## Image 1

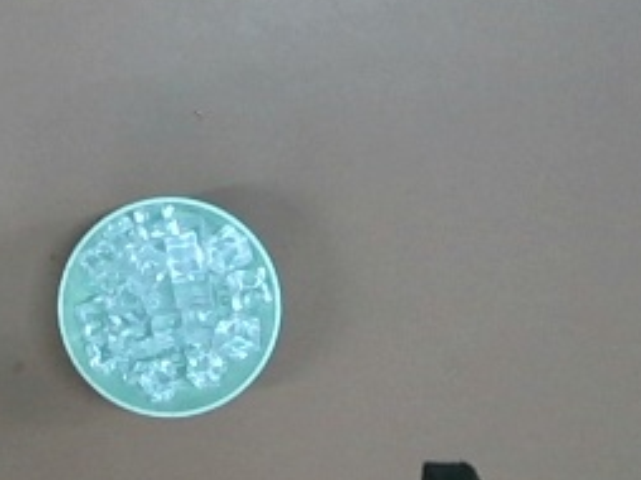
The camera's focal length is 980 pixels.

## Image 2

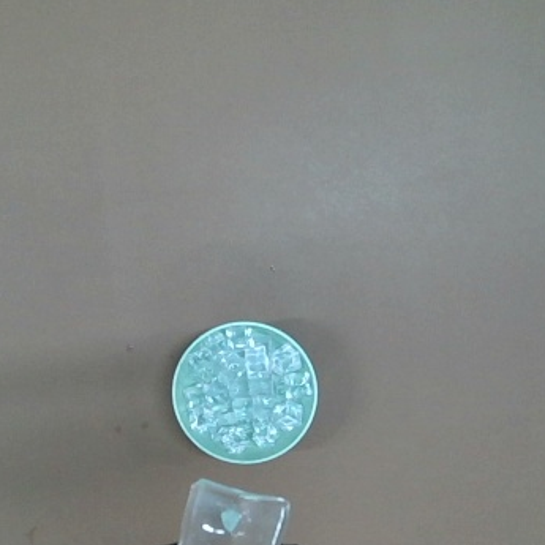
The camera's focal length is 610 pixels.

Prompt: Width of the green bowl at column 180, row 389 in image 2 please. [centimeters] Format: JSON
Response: {"estimate_cm": 13.6}

